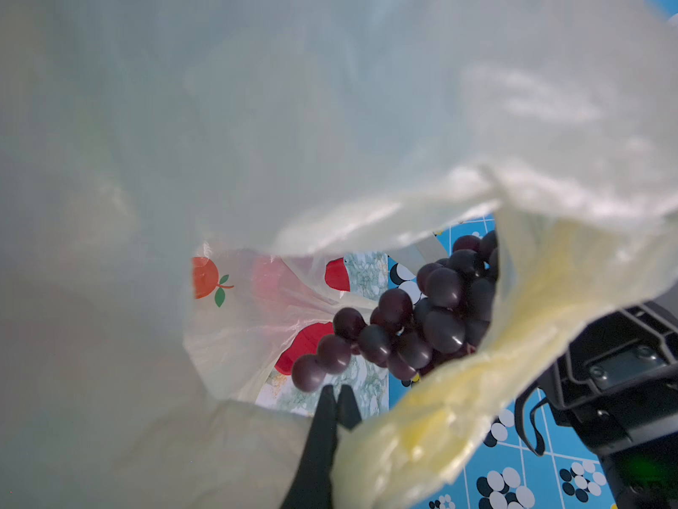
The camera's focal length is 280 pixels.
> Camera-to-point (614,431) range? I need it in centimetres. Leave out the unit.
15.6
> Estimate the camera's range to point (577,457). I need it in centimetres. Leave out the unit.
64.7
> Say how far point (464,365) is from point (498,465). I need it in centimetres. Leave out the unit.
85.0
> Distance from camera: which is greater, point (464,365) or point (584,487)?
point (584,487)
> Which is the closer of the two, point (315,427) or point (498,465)?
point (315,427)
> I want to know how far point (562,476) is from the camera. I need it in centimetres. Leave out the unit.
64.9
> Using depth, how far is point (315,427) from point (562,476)? I need it in centimetres. Leave out the unit.
85.5
> What's the as-the-crow-flies distance from point (577,457) to point (614,431)? I need it in centimetres. Leave out the unit.
69.5
